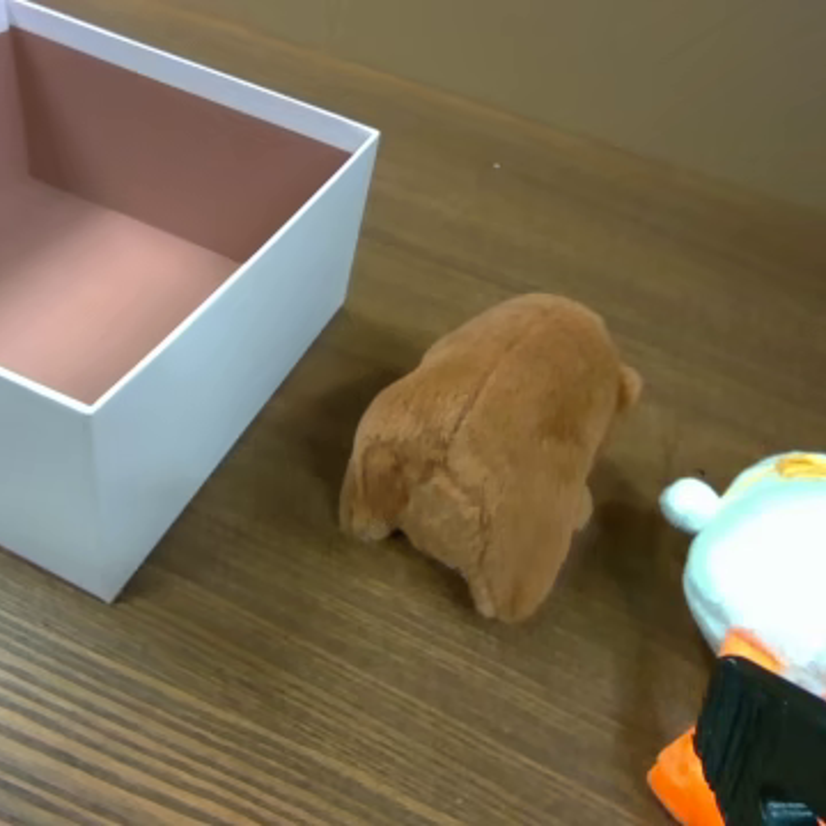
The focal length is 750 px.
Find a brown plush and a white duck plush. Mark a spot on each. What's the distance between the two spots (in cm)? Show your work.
Brown plush: pixel (499, 448), depth: about 22.4 cm
White duck plush: pixel (820, 588), depth: about 22.2 cm
Offset in the image plane: about 10.5 cm
Depth offset = 22.4 - 22.2 = 0.2 cm
Distance = sqrt(offset in the image plane^2 + depth offset^2) = sqrt(10.5^2 + 0.2^2) = 10.5 cm
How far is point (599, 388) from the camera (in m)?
0.245
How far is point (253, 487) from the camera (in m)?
0.284
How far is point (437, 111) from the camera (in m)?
0.549
